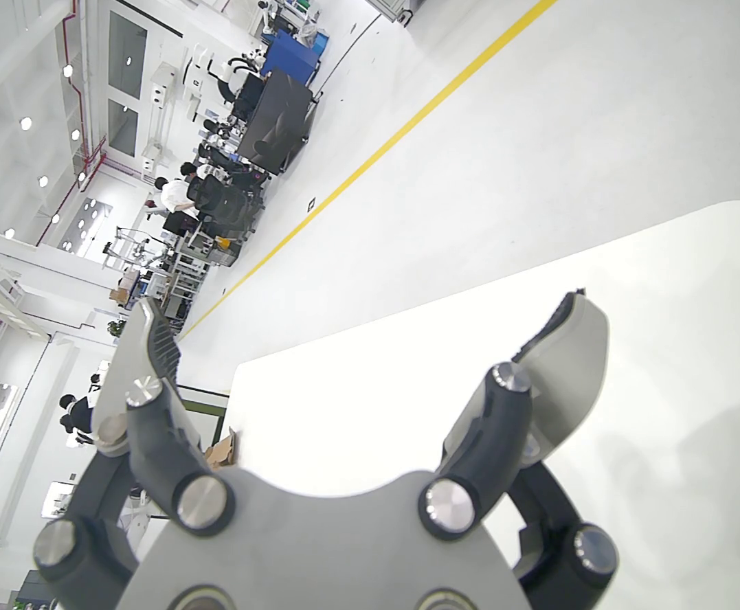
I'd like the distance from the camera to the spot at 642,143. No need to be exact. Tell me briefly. Its depth is about 3 feet.
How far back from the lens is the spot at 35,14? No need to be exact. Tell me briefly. It's roughly 10 feet from the lens.
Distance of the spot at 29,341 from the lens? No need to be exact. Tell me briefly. Roughly 16 feet from the viewpoint.
